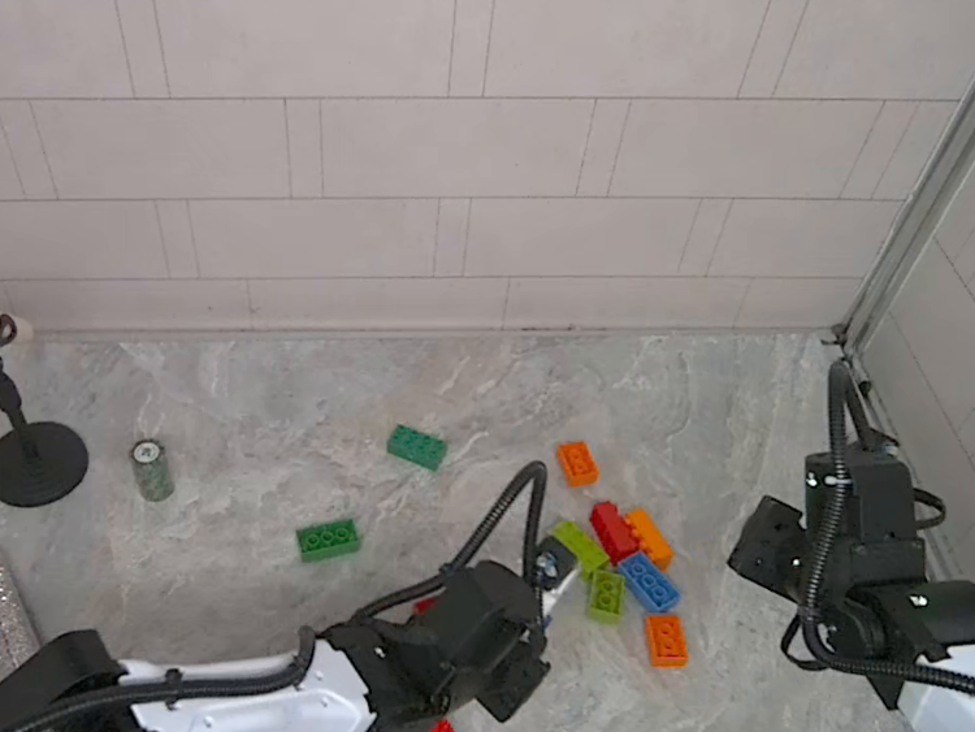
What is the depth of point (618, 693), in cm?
91.8
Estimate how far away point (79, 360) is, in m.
1.182
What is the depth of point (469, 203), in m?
1.107
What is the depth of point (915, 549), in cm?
61.5
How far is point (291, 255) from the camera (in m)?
1.150
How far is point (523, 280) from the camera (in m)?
1.189
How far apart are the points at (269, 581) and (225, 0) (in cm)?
57.3
